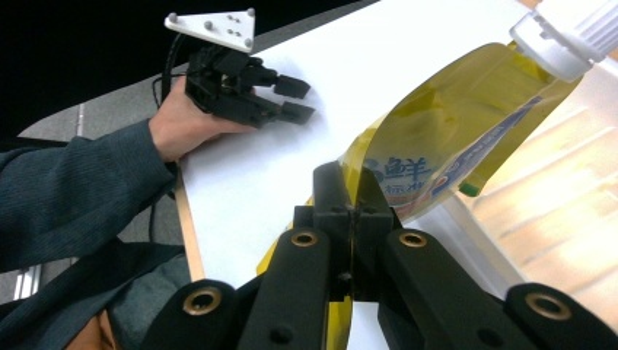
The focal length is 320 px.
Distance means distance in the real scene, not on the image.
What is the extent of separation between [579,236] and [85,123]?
178.3cm

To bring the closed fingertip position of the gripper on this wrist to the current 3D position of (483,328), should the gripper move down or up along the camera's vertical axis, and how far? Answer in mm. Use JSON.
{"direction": "down", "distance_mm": 17}

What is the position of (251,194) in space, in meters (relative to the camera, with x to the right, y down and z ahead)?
(-0.063, 0.022, 0.350)

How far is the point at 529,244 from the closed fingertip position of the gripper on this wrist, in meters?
0.221

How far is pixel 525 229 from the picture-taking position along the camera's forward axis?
0.817ft

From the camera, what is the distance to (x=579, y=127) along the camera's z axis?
10.17 inches

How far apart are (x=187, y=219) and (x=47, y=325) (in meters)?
0.206

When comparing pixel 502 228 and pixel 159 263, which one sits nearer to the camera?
pixel 502 228

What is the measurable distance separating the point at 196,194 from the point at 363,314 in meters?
0.222

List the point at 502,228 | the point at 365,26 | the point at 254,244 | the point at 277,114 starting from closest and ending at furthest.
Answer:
the point at 502,228
the point at 254,244
the point at 277,114
the point at 365,26

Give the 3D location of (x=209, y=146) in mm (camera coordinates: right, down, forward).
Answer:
(-125, -35, 397)

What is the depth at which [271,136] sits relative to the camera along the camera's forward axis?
38.7 cm

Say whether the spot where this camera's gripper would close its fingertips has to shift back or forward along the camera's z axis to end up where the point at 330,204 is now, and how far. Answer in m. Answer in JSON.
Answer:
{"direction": "back", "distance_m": 0.028}

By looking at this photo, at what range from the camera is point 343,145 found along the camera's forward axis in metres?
0.363

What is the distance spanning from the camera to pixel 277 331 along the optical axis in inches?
1.93

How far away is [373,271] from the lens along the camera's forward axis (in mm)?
81

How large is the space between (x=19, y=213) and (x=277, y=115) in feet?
0.932

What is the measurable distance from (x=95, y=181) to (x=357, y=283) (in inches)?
13.77

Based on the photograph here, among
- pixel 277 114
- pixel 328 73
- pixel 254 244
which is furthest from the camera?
pixel 328 73

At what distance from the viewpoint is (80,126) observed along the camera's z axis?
1.471 metres

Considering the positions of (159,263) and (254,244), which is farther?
(159,263)

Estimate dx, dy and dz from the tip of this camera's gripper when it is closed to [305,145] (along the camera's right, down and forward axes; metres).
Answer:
(-0.012, -0.041, 0.259)

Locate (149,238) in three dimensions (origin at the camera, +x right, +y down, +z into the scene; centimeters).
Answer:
(-56.8, 22.8, 112.8)

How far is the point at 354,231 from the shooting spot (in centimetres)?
8.2

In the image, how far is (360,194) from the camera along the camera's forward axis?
0.090 metres

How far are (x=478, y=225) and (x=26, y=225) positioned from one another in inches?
17.28

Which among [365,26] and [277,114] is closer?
[277,114]
